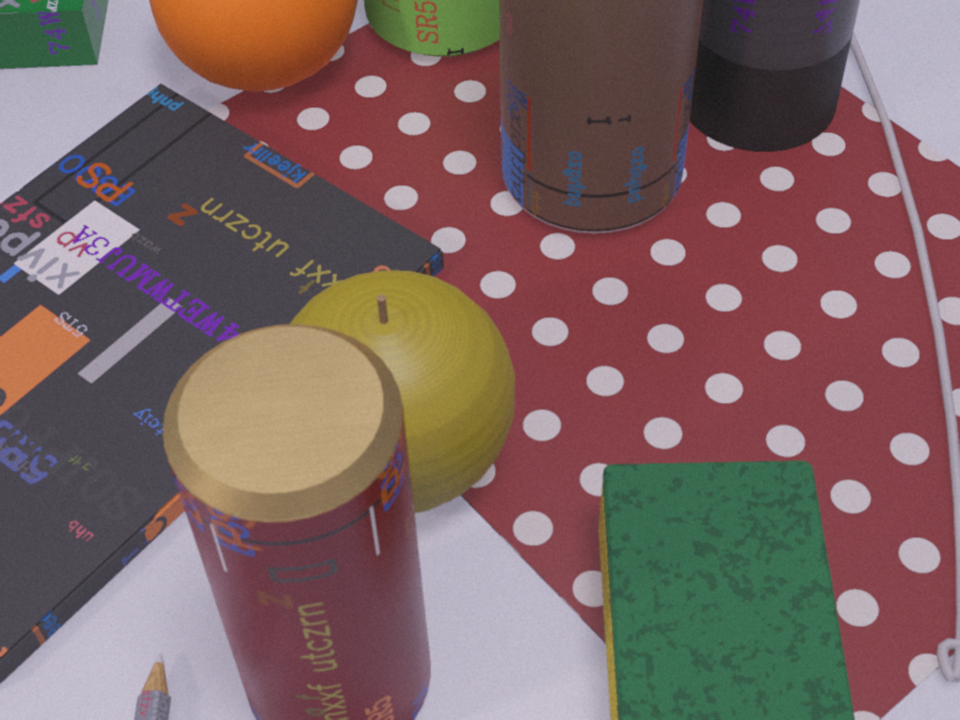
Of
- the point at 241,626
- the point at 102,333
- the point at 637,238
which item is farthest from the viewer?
the point at 637,238

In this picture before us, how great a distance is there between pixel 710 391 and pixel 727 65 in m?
0.12

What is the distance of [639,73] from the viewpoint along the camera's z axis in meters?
0.48

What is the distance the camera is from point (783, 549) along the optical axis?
42.0cm

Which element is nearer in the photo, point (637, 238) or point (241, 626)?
point (241, 626)

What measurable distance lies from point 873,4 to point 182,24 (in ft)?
0.91

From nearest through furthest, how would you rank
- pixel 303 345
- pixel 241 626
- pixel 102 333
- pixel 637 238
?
pixel 303 345, pixel 241 626, pixel 102 333, pixel 637 238

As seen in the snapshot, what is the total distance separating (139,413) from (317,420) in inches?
6.76

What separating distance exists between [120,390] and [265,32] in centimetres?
14.2

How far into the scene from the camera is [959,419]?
1.601ft

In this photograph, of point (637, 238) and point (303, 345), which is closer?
point (303, 345)

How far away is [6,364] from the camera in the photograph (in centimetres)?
49.9

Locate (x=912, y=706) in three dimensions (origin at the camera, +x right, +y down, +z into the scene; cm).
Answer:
(12.2, 9.8, 42.9)

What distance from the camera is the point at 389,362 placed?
0.42m

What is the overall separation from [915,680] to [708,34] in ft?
0.77

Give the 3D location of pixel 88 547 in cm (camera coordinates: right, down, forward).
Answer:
(-11.7, 5.6, 45.5)

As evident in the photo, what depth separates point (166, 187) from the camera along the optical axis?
547 mm

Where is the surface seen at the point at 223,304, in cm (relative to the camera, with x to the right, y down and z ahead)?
(-8.6, -1.9, 51.2)

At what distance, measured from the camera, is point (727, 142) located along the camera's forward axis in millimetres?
565

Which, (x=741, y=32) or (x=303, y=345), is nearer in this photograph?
(x=303, y=345)

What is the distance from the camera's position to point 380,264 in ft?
1.71

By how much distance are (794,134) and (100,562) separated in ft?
0.95

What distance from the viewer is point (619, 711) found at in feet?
1.29
